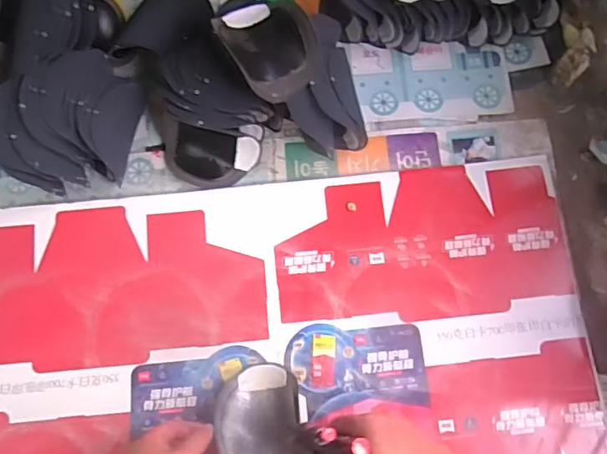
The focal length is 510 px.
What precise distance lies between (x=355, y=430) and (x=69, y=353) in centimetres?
40.8

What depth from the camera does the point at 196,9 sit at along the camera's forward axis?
2.495 feet

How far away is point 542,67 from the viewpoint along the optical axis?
2.491 ft

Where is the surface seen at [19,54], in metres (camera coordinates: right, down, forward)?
(-0.371, -0.225, 0.682)

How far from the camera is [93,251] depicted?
0.699 meters

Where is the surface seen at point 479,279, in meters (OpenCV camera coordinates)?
(0.235, 0.070, 0.683)

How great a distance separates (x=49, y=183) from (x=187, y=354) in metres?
0.284

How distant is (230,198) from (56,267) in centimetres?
24.8

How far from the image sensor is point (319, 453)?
469 millimetres

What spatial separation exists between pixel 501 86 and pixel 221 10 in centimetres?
41.7

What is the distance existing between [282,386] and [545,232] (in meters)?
0.408

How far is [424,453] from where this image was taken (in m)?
0.423

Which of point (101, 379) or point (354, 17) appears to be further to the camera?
point (354, 17)

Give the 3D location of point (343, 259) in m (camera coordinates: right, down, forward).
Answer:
(0.054, 0.043, 0.689)

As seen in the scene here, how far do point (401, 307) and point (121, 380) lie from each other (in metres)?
0.368

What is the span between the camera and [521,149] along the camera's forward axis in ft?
2.396

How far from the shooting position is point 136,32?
27.65 inches

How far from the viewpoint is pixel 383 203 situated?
2.319 ft

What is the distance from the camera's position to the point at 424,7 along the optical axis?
26.93 inches

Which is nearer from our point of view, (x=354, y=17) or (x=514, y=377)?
(x=514, y=377)

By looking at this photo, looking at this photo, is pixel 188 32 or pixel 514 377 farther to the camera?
pixel 188 32
